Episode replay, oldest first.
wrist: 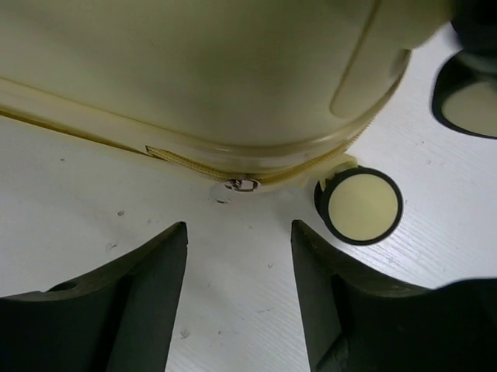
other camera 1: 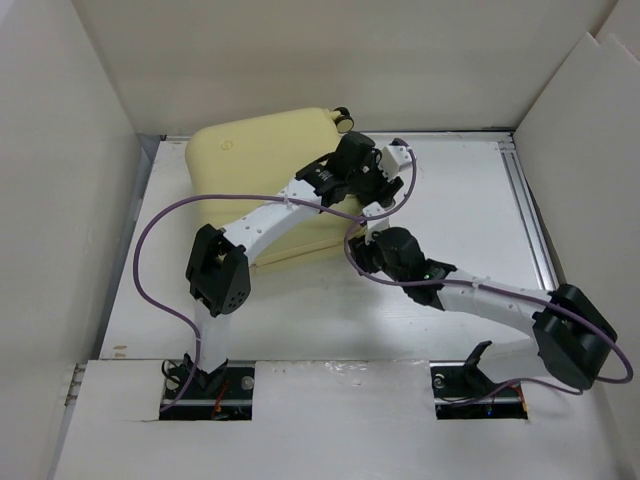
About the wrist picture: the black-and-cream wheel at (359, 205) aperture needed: 5.8cm
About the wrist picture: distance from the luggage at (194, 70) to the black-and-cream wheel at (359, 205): 16.1cm
